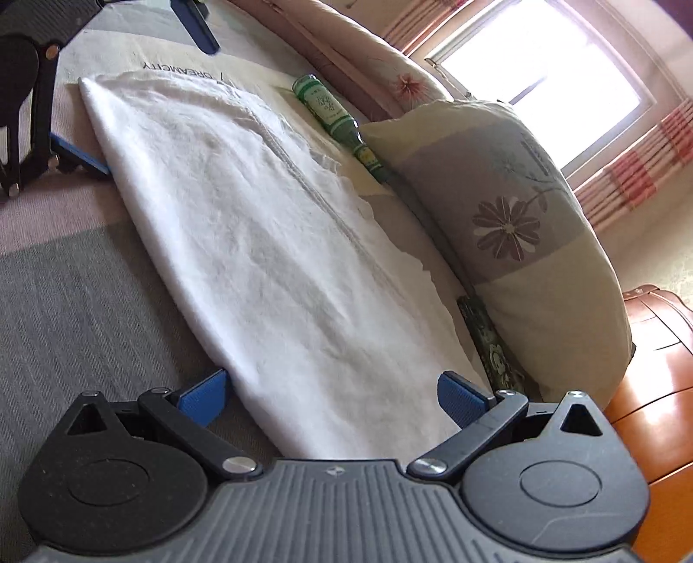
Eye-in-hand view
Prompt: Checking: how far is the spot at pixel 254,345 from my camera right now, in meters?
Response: about 0.161 m

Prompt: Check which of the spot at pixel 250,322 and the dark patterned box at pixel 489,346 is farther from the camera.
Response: the dark patterned box at pixel 489,346

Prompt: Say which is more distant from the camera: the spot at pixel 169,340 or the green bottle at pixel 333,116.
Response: the green bottle at pixel 333,116

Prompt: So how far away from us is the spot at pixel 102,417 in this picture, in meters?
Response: about 0.065 m

